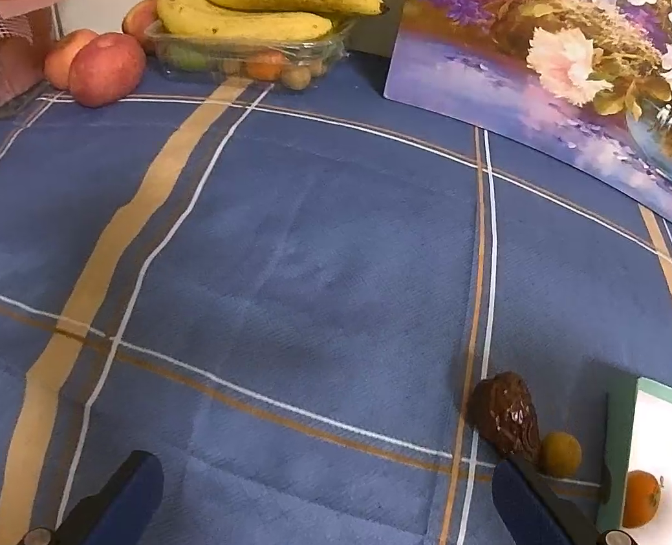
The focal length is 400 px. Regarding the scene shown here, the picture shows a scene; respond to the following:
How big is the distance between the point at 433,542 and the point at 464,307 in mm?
134

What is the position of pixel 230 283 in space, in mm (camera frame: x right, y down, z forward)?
(-59, 6, 216)

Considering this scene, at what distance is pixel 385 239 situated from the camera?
0.808 feet

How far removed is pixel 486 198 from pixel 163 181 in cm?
23.3

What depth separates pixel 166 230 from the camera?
23.2 cm

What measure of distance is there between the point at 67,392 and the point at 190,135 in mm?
208

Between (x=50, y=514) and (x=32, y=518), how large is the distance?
1.3 cm

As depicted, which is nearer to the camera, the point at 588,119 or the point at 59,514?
the point at 59,514

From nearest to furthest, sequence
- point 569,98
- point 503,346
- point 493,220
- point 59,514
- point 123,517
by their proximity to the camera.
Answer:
point 123,517
point 59,514
point 503,346
point 493,220
point 569,98

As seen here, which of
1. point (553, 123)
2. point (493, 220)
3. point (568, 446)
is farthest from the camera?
point (553, 123)

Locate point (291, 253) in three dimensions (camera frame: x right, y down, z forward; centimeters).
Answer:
(-2.6, -1.1, 23.2)

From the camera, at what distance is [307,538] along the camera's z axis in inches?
5.89

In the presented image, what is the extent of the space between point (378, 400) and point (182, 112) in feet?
0.909

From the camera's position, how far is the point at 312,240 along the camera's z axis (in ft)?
0.785

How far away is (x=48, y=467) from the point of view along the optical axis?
145mm

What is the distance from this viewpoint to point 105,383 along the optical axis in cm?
17.5

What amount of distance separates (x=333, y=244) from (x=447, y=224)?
0.081m

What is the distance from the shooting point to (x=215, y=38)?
0.289m

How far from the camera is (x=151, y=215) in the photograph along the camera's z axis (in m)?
0.237

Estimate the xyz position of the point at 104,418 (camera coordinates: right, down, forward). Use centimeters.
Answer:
(-11.8, 7.0, 16.6)

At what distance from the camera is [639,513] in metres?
0.141

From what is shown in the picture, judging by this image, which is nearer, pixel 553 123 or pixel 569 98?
pixel 569 98

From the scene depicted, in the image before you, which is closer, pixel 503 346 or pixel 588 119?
pixel 503 346
